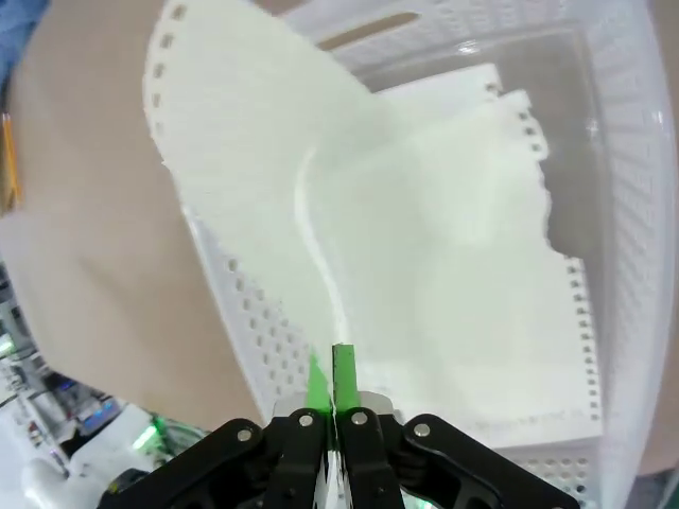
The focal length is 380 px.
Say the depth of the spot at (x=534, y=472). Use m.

0.222 meters

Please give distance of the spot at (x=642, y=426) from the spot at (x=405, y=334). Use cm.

15.3 centimeters

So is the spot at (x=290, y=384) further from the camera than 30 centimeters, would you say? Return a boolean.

false

